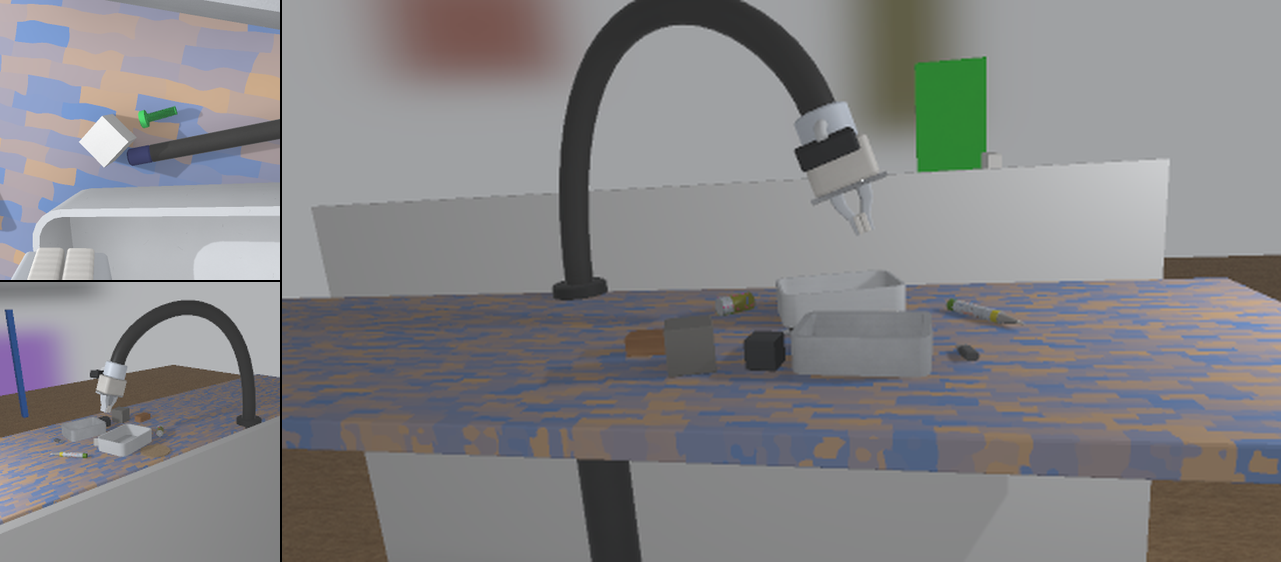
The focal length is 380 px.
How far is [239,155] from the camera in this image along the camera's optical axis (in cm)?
20.0

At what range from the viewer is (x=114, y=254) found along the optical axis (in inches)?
8.61

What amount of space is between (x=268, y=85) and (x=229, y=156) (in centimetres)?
4.0

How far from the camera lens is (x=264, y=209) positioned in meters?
0.159

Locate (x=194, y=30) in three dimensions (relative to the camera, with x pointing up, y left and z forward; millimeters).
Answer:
(56, -28, 197)

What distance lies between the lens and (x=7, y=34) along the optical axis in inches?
8.67

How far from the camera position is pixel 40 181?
0.227m

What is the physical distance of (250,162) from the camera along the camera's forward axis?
19.9cm

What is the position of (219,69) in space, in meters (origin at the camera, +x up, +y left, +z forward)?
(0.036, -0.040, 0.197)

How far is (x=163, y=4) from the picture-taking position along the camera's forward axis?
0.185 m

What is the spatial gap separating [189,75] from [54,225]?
0.353 ft

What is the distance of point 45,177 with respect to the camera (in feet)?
0.742

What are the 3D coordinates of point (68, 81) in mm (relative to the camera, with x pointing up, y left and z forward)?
(34, 42, 215)

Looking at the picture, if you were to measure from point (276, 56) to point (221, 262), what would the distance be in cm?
10.9

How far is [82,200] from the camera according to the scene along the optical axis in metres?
0.194
